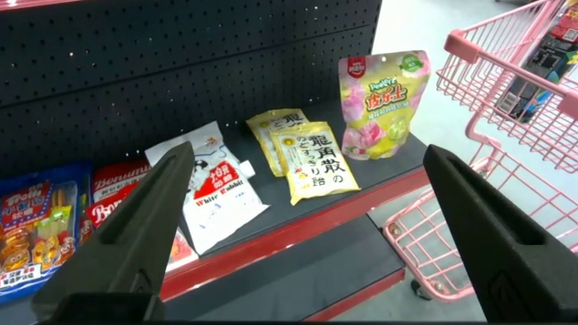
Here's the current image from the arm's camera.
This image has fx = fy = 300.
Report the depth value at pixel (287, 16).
The depth is 578 millimeters.
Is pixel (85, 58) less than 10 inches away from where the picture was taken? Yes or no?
no
